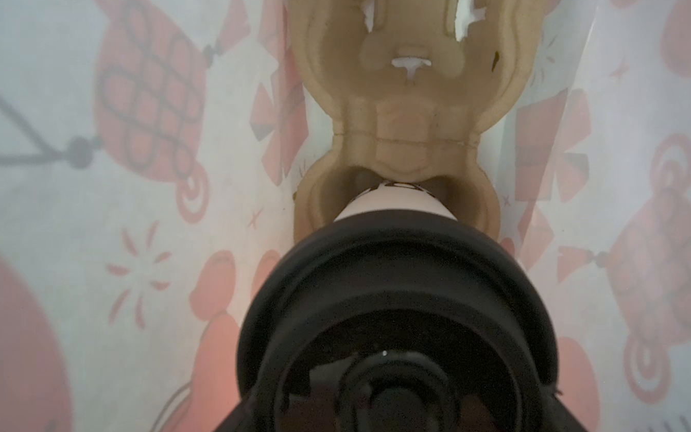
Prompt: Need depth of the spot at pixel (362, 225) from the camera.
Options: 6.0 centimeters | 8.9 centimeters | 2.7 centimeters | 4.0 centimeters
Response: 8.9 centimeters

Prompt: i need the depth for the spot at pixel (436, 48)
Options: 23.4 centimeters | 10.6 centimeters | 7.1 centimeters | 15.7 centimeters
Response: 15.7 centimeters

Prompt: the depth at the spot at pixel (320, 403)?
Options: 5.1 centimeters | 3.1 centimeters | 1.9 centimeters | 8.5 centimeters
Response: 8.5 centimeters

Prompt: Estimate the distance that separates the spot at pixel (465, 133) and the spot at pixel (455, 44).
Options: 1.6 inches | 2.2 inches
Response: 1.6 inches

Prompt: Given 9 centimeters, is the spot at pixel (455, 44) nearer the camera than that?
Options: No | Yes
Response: No

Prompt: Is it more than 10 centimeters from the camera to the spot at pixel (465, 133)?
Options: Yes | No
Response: Yes

